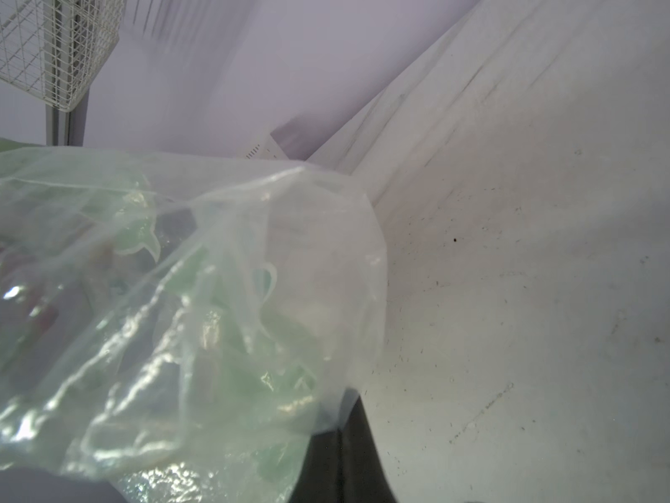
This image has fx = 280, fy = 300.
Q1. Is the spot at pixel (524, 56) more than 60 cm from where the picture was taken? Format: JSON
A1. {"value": false}

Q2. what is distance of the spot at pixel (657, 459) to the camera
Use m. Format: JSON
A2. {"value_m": 0.121}

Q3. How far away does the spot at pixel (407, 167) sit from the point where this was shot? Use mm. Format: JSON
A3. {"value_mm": 315}

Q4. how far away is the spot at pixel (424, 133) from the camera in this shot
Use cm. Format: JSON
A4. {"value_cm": 31.4}

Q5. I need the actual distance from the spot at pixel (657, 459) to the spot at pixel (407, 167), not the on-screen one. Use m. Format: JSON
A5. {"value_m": 0.266}

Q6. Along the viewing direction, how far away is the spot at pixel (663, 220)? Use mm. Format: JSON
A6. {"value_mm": 144}

